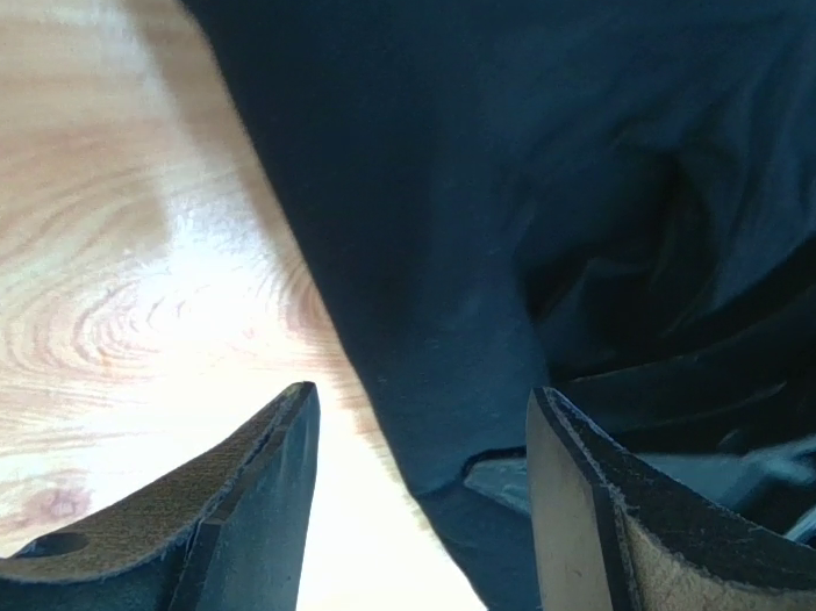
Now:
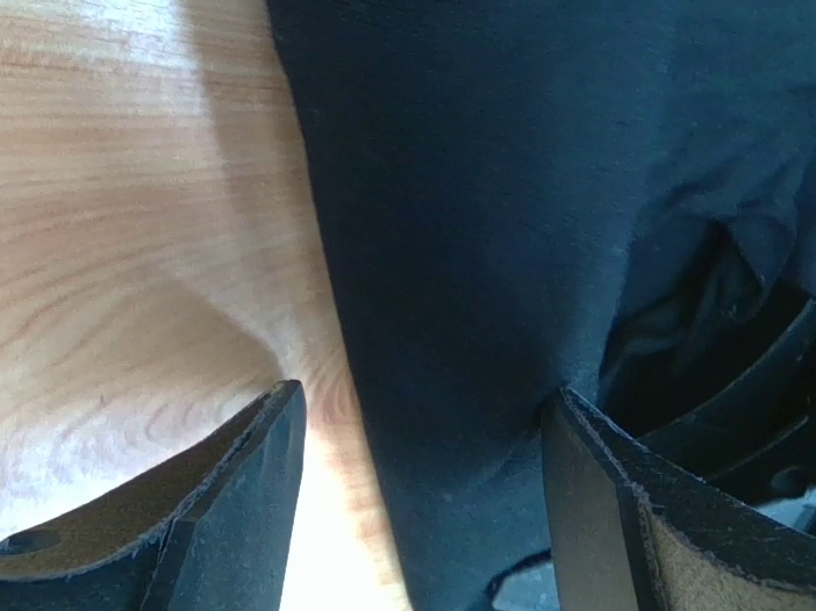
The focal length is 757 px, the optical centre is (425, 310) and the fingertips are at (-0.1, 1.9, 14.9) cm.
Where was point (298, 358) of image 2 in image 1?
[272, 265]
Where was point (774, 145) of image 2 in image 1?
[711, 78]
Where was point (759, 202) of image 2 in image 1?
[702, 132]
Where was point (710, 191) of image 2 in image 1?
[653, 122]
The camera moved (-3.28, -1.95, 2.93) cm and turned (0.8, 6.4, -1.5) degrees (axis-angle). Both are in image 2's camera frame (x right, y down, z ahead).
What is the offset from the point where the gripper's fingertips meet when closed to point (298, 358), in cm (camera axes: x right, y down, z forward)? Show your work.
In image 1: (272, 265)
Lens distortion: small
With the camera's turn undone = (272, 265) rotated by (-0.8, -6.4, 1.5) degrees = (183, 269)
Disparity in x = 183 - 298 = -115 px
Pixels from centre = 183 - 425 = -242 px
Depth = (focal length * move right - pixels from centre * move ahead) / disparity = (757 * (-3.28) - (-242) * 2.93) / (-115) = (-2482.96 - (-709.06)) / (-115) = -1773.9 / (-115) = 15.4 cm
Right of the camera = (x - centre x) * depth / focal length = (298 - 425) * 15.4 / 757 = -2.6 cm
Down from the camera = (y - centre y) * depth / focal length = (358 - 310) * 15.4 / 757 = 1.0 cm
Offset = (right, down, depth) - fingertips = (-2.6, 1.0, 15.4) - (-0.1, 1.9, 14.9) = (-2.5, -0.9, 0.5) cm
Between the fingers? maybe
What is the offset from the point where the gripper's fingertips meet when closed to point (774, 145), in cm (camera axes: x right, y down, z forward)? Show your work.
In image 1: (711, 78)
Lens distortion: small
With the camera's turn undone = (711, 78) rotated by (-0.8, -6.4, 1.5) degrees = (623, 104)
Disparity in x = 623 - 774 = -151 px
Pixels from centre = 623 - 425 = 198 px
Depth = (focal length * move right - pixels from centre * move ahead) / disparity = (757 * (-3.28) - 198 * 2.93) / (-151) = (-2482.96 - 580.14) / (-151) = -3063.1 / (-151) = 20.3 cm
Right of the camera = (x - centre x) * depth / focal length = (774 - 425) * 20.3 / 757 = 9.4 cm
Down from the camera = (y - centre y) * depth / focal length = (145 - 310) * 20.3 / 757 = -4.4 cm
Offset = (right, down, depth) - fingertips = (9.4, -4.4, 20.3) - (-0.1, 1.9, 14.9) = (9.5, -6.3, 5.4) cm
Between the fingers? no
